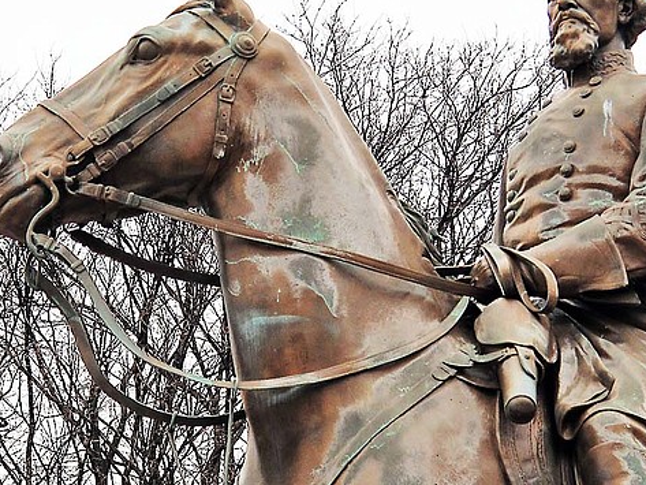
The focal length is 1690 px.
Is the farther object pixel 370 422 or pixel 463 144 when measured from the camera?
pixel 463 144

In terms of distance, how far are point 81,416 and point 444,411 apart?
11987 millimetres

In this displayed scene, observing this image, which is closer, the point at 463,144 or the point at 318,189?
the point at 318,189

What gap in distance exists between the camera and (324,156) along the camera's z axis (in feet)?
18.9

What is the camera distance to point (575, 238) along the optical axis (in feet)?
19.2

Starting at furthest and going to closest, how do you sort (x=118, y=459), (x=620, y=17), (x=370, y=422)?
1. (x=118, y=459)
2. (x=620, y=17)
3. (x=370, y=422)

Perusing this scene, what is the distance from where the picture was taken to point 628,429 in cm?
544

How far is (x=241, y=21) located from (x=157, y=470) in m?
11.4

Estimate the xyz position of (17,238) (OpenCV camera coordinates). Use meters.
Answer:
(-1.03, -0.01, 5.76)

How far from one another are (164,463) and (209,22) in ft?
38.2

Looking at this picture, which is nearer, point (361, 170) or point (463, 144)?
point (361, 170)

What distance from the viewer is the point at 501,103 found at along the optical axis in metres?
20.2

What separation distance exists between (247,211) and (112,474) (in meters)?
12.3

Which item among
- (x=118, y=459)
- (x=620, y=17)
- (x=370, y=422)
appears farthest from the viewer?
(x=118, y=459)

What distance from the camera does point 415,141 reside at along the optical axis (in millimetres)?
19677

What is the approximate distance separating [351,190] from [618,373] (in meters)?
1.09

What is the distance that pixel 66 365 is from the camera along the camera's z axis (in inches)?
692

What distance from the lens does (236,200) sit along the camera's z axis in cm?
573

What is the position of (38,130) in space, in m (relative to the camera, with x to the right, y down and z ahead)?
(-0.96, -0.38, 5.75)

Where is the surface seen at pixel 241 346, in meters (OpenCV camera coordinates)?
(-0.27, 0.34, 5.62)

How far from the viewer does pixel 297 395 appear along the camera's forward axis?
217 inches

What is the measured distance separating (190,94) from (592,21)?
1.78 metres

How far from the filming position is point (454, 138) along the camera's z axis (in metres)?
19.8
